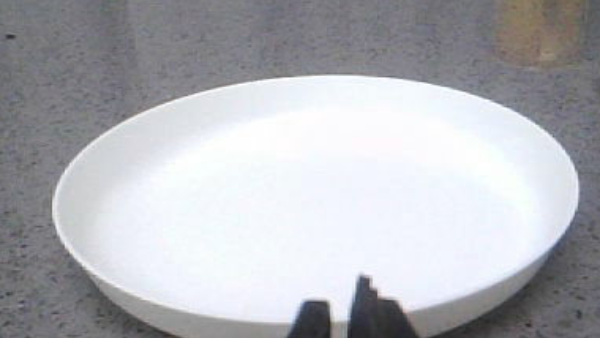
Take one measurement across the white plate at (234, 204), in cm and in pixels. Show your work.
Physical span ≈ 16.9 cm
Opposite edges: (58, 229), (576, 196)
Span in the image = √((576 - 58)² + (229 - 196)²) = 519 px
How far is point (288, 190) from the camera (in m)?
0.31
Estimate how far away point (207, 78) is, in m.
0.43
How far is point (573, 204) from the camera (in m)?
0.25
